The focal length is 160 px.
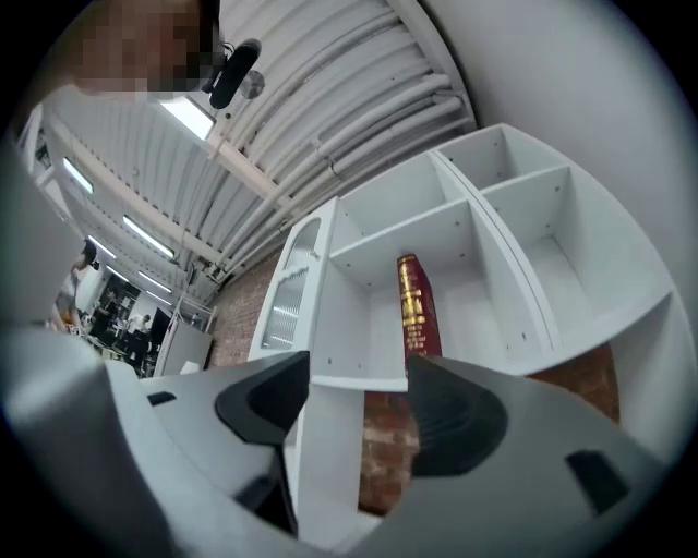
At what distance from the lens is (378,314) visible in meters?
0.565

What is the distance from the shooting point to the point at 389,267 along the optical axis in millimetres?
492

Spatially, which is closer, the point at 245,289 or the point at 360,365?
the point at 360,365

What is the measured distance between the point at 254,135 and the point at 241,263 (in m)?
1.662

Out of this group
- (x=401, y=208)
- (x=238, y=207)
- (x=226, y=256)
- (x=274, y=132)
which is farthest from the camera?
(x=226, y=256)

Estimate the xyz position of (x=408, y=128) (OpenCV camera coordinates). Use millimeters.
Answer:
(358, -932, 802)

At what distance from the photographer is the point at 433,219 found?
342 mm

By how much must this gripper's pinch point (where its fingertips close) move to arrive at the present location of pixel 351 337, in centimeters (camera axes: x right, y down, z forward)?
(0.7, 12.6, 35.2)

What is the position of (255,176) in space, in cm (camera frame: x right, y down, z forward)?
(-99.5, -103.5, 141.6)

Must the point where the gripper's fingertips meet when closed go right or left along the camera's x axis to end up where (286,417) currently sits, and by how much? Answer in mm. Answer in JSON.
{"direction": "left", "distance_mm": 26}

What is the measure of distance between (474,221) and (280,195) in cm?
147.7

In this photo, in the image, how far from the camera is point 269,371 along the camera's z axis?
0.206ft

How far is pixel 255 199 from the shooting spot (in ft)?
5.840

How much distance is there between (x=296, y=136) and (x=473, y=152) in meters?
1.501

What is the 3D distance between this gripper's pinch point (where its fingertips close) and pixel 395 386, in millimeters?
163

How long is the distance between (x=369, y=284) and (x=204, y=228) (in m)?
3.045

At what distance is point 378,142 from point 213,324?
11.388 feet

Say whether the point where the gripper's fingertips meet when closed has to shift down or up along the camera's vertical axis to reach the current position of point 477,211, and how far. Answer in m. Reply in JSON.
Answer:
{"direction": "up", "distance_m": 0.177}

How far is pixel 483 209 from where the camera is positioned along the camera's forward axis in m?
0.256

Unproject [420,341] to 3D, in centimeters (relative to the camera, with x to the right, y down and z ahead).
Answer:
(12.9, 12.4, 28.3)

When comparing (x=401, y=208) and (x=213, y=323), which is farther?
(x=213, y=323)

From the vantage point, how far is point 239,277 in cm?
254.1

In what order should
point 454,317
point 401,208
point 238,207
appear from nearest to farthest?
point 454,317 → point 401,208 → point 238,207

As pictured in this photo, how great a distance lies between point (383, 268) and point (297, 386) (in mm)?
449

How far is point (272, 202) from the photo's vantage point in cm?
137.1

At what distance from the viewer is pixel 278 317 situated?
0.468 metres

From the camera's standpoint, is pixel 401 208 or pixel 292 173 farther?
pixel 292 173
